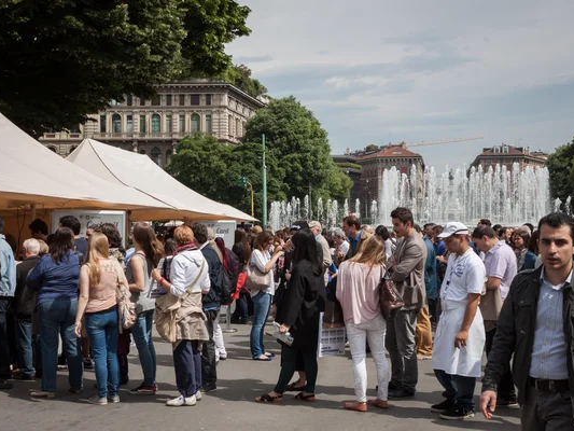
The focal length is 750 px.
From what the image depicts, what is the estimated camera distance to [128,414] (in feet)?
24.5

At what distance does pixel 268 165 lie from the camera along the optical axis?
6985 cm

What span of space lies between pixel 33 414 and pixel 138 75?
12.5 meters

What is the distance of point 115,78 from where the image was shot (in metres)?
18.4

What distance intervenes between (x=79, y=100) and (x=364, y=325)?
13778 millimetres

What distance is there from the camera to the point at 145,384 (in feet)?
28.1

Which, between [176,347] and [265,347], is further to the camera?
[265,347]

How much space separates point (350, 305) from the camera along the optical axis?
298 inches

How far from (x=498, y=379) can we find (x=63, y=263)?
5389mm

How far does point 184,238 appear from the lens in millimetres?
7887

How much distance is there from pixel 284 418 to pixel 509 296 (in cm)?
363

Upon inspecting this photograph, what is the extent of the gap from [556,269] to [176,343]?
467 centimetres

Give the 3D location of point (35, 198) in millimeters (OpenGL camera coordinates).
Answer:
(-3768, 250, -11124)

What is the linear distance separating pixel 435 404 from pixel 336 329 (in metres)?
1.27

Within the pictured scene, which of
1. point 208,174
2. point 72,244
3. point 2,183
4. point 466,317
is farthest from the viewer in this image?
point 208,174

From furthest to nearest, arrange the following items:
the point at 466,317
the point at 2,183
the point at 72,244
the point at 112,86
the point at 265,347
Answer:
the point at 112,86, the point at 265,347, the point at 2,183, the point at 72,244, the point at 466,317

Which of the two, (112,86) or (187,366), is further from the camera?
(112,86)

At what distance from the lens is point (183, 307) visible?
25.6ft

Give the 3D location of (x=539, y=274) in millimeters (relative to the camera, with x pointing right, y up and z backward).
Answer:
(1388, -323, -4153)

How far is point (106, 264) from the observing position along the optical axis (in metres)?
7.97

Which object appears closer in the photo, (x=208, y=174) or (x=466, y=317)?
(x=466, y=317)

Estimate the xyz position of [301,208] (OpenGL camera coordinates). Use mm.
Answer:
(1315, 659, -70476)

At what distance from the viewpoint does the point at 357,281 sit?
7570mm
